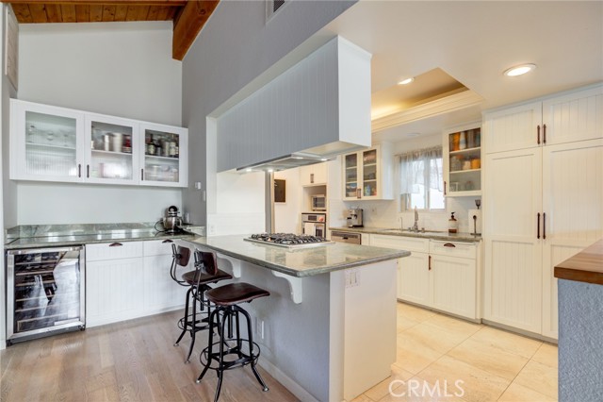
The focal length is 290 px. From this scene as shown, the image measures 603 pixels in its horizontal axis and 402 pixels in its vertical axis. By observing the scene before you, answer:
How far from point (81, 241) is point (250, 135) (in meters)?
2.06

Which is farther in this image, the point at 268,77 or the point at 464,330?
the point at 464,330

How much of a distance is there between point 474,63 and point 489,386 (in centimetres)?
229

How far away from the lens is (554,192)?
2.59m

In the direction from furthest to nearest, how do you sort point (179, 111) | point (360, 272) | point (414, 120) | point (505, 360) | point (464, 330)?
point (179, 111), point (414, 120), point (464, 330), point (505, 360), point (360, 272)

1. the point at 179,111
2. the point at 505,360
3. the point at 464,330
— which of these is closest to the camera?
the point at 505,360

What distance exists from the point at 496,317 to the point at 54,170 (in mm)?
4972

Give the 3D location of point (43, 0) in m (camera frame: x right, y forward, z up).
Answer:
(-2.46, 2.72, 1.91)

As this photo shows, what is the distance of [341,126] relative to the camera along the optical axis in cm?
179

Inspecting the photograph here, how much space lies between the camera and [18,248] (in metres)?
2.60

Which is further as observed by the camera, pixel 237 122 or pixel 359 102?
pixel 237 122

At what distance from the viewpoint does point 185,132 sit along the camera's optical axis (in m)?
3.98

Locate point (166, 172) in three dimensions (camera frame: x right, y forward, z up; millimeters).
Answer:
(-1841, 3887, 391)

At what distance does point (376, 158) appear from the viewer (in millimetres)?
4426

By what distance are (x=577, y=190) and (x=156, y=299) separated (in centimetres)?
436

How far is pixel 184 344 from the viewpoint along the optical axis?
8.60ft

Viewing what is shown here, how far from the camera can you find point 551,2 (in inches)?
57.0

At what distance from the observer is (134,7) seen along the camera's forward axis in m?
3.56

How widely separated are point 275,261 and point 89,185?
3186mm

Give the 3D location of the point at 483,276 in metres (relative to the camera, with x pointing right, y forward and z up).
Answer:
(1.94, 3.04, -0.80)

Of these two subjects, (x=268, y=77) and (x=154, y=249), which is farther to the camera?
(x=154, y=249)

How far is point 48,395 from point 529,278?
398 cm

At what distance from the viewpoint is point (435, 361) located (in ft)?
7.58
